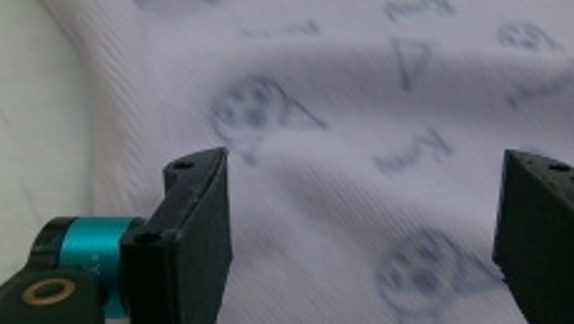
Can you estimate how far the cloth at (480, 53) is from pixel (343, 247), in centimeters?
About 9 centimetres.
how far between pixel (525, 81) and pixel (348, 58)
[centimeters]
About 6 centimetres.
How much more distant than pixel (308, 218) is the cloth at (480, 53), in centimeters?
About 5 centimetres.
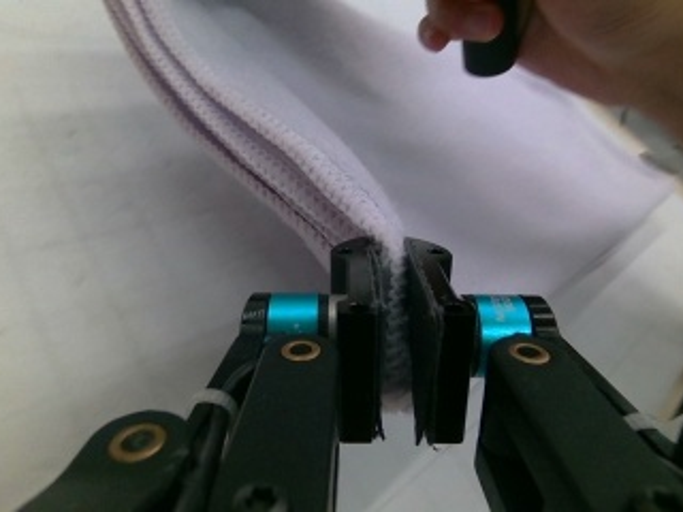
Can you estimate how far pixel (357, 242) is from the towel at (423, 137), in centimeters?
About 20 centimetres.
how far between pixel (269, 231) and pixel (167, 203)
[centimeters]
About 4 centimetres.
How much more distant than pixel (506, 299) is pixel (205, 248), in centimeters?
About 9 centimetres.
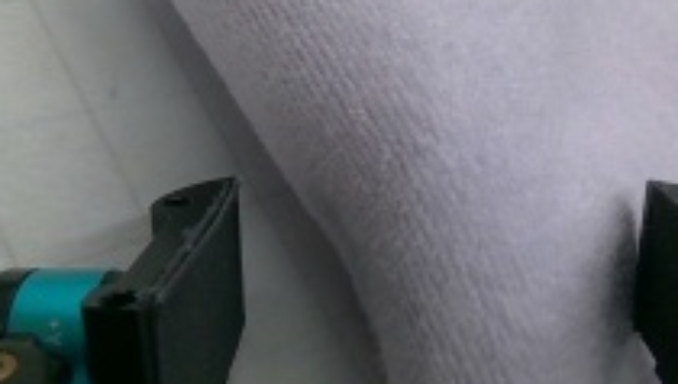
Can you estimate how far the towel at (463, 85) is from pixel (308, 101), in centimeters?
About 2 centimetres.
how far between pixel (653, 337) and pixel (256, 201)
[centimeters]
About 7 centimetres.
